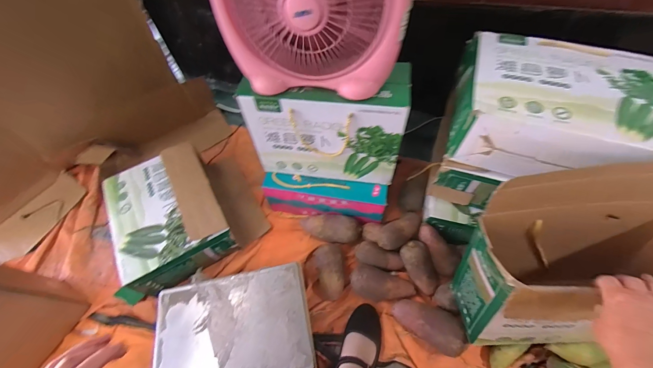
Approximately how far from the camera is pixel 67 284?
80.8cm

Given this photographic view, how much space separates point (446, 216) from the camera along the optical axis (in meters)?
0.73

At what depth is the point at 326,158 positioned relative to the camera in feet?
2.42

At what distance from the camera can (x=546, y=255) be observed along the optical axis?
2.086 ft

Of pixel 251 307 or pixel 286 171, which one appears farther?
pixel 286 171

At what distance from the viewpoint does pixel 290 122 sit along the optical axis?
0.66 metres

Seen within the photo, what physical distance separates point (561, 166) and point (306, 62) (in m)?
0.49

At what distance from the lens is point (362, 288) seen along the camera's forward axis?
0.72 m

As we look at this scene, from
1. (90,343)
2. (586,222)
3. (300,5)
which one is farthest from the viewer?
(586,222)

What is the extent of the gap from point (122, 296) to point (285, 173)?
55.7 centimetres

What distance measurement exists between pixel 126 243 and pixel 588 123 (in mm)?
1010

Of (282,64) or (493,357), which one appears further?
(493,357)

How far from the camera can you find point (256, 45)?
0.54 meters

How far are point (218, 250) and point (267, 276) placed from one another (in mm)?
160

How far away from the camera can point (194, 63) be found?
110.3cm

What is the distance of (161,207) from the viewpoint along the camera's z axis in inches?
30.59

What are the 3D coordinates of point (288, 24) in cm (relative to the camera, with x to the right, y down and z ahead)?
(-6.3, -26.3, 48.0)

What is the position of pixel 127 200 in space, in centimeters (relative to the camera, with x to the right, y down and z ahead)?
(-55.6, 4.8, 80.3)

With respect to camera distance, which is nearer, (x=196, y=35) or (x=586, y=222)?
(x=586, y=222)

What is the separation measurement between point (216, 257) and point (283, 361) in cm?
32.8

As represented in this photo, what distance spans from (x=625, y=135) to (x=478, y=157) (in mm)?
210

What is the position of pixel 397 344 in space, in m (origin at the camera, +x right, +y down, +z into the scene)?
(0.170, 0.385, 0.695)

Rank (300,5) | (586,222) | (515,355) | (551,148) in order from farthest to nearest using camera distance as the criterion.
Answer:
1. (515,355)
2. (586,222)
3. (551,148)
4. (300,5)
